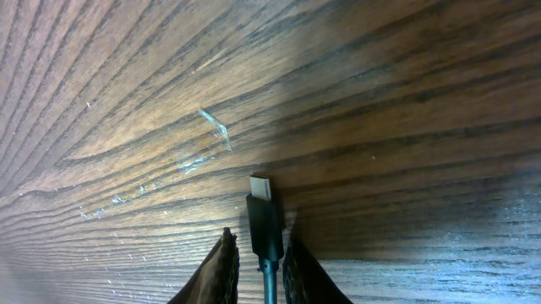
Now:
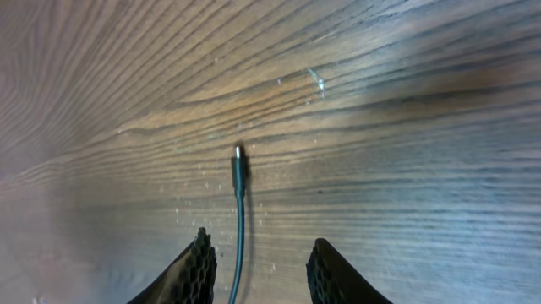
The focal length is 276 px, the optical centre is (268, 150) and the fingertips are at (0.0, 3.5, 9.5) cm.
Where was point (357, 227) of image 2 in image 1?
out of view
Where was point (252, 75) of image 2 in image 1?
[135, 123]
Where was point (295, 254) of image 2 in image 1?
out of view
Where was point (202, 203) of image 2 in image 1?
[132, 275]
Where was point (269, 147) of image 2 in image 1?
[183, 214]
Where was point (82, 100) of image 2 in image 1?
out of view
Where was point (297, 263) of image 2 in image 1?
out of view
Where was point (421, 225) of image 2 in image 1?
out of view
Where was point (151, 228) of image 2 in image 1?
[91, 298]
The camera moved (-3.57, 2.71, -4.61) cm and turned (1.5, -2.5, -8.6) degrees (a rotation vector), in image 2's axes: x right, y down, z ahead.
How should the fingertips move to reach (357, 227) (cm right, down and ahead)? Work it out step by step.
In image 1: out of view, so can't triangulate
Depth ~ 15.1 cm
Right of the camera = (x - centre x) * depth / focal length = (357 - 268) * 15.1 / 276 = 4.9 cm
Down from the camera = (y - centre y) * depth / focal length = (227 - 150) * 15.1 / 276 = 4.2 cm
From the fingertips = (right, down, depth) - fingertips = (4.9, 4.2, 15.1) - (0.0, 3.5, 9.5) = (4.9, 0.7, 5.6) cm
Between the fingers? no
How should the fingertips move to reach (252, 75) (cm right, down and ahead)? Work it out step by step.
In image 1: (135, 123)
Lens distortion: small
Corrected for the turn = (135, 123) rotated by (-1.5, 2.5, 8.6) degrees = (155, 112)
Parallax in x = 155 - 252 = -97 px
Pixels from centre = 155 - 268 = -113 px
Depth = (focal length * move right - pixels from centre * move ahead) / parallax = (276 * (-3.57) - (-113) * (-4.61)) / (-97) = (-985.32 - 520.93) / (-97) = -1506.25 / (-97) = 15.5 cm
Right of the camera = (x - centre x) * depth / focal length = (252 - 268) * 15.5 / 276 = -0.9 cm
Down from the camera = (y - centre y) * depth / focal length = (75 - 150) * 15.5 / 276 = -4.2 cm
From the fingertips = (right, down, depth) - fingertips = (-0.9, -4.2, 15.5) - (0.0, 3.5, 9.5) = (-0.9, -7.7, 6.0) cm
Between the fingers? no
